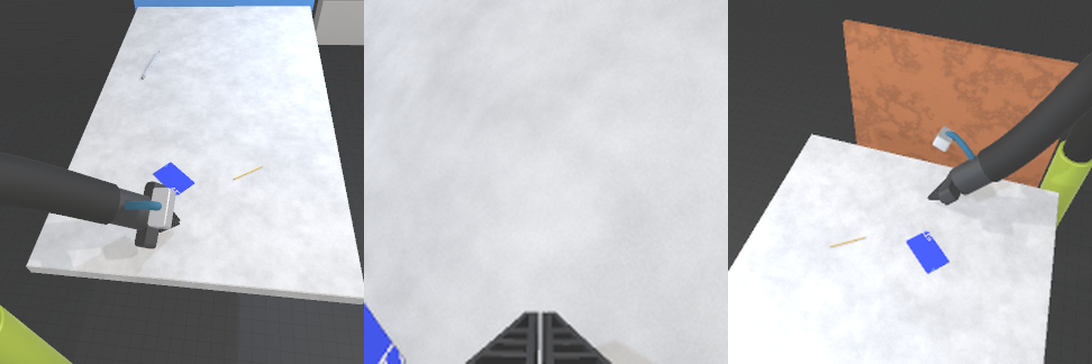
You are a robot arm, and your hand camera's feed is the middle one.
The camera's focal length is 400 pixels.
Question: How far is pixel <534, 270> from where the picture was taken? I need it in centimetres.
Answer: Depth: 14.6 centimetres.

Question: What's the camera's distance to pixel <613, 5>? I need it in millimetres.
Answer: Roughly 172 millimetres from the viewpoint.

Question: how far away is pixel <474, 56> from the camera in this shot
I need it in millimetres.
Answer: 198 millimetres from the camera.

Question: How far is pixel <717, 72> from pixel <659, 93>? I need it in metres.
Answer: Straight line: 0.025 metres.

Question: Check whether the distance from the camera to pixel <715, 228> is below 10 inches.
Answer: Yes

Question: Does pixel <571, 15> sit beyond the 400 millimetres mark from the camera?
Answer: No

